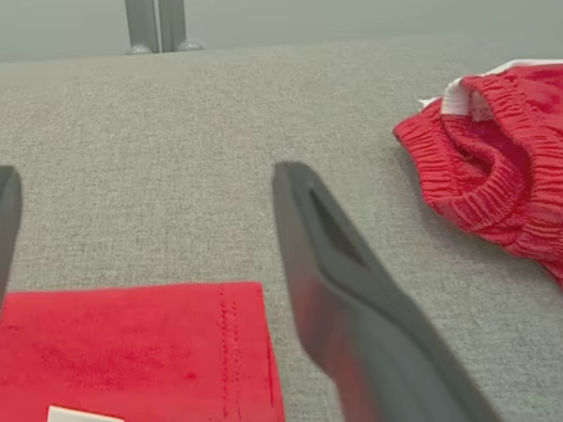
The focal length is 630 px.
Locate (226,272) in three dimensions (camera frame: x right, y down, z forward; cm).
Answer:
(-2.5, 2.8, 30.1)

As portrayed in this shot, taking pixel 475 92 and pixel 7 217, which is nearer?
pixel 7 217

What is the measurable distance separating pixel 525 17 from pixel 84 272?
695mm

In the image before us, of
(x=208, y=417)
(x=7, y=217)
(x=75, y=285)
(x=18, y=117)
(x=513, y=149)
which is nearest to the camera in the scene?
(x=7, y=217)

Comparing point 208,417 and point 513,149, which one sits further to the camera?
point 513,149

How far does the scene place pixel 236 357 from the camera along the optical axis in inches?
10.09

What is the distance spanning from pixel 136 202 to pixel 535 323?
0.185m

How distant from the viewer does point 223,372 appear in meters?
0.254

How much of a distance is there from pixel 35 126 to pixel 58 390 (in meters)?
0.204

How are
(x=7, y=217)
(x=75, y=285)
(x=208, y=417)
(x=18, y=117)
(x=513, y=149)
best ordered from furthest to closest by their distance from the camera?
1. (x=18, y=117)
2. (x=513, y=149)
3. (x=75, y=285)
4. (x=208, y=417)
5. (x=7, y=217)

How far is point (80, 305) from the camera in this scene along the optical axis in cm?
26.3

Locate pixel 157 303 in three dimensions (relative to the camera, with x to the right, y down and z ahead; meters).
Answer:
(-0.051, 0.039, 0.264)

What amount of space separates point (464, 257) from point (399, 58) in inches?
8.36

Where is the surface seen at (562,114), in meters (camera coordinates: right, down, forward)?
(0.134, -0.049, 0.346)

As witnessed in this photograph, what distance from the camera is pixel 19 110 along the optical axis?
0.406 meters

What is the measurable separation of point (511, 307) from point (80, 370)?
0.179 m

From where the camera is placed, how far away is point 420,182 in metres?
0.357

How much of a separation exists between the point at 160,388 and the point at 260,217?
4.34 inches

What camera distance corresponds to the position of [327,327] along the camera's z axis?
89mm

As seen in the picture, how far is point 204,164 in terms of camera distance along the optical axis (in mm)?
361

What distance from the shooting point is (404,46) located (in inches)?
19.82

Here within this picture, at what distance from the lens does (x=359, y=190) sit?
1.147ft

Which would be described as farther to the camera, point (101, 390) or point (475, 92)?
point (475, 92)
